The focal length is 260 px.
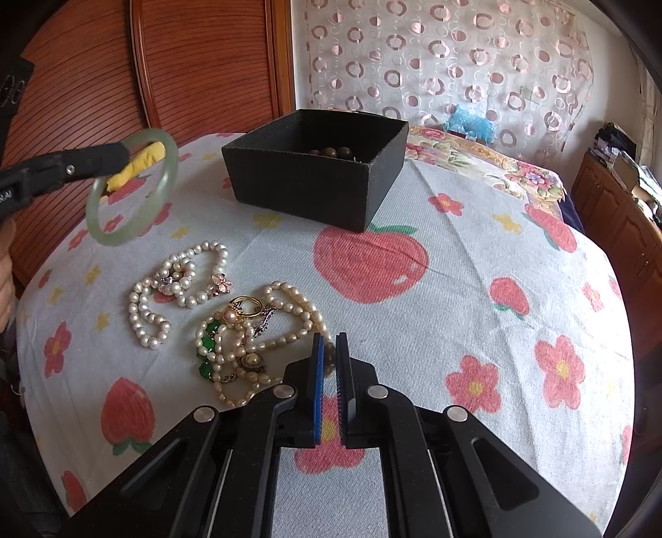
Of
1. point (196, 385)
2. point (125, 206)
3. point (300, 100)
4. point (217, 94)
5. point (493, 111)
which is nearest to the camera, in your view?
point (196, 385)

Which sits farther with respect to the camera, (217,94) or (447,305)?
(217,94)

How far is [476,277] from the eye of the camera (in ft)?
0.515

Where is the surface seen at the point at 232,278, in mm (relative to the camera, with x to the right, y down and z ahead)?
(-65, 0, 162)

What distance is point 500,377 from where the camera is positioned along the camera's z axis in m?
0.111

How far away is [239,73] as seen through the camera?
811mm

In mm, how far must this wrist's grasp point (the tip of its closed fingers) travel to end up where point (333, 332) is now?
10

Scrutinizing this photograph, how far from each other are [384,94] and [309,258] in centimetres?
206.2

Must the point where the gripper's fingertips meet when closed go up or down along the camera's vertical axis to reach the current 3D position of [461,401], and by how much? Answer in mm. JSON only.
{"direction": "down", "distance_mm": 26}

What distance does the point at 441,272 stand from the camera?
6.31 inches

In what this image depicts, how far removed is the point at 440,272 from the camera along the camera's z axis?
16.0cm

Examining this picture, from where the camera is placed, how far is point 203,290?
15.4 centimetres

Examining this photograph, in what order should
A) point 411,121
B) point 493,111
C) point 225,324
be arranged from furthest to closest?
point 411,121 > point 493,111 > point 225,324

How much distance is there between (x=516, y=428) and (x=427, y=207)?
0.607 ft

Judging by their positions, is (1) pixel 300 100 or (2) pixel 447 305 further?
(1) pixel 300 100

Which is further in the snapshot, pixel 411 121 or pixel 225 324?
pixel 411 121

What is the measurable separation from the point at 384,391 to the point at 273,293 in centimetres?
9.6

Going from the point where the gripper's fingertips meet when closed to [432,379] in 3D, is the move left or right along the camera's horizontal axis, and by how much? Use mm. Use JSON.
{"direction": "right", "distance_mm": 51}

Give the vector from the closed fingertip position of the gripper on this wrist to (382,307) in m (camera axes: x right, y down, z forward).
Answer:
(0.029, -0.020, 0.016)

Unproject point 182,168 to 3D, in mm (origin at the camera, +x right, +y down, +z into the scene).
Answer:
(-213, -160, 297)

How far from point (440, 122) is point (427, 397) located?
209.0cm

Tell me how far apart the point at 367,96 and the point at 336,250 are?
82.55 inches

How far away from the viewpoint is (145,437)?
0.092m

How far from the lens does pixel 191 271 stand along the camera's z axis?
159 millimetres

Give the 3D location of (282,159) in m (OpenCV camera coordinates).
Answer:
(-0.033, -0.084, 0.163)

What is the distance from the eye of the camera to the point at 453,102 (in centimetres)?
139.3

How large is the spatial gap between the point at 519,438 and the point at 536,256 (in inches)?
6.10
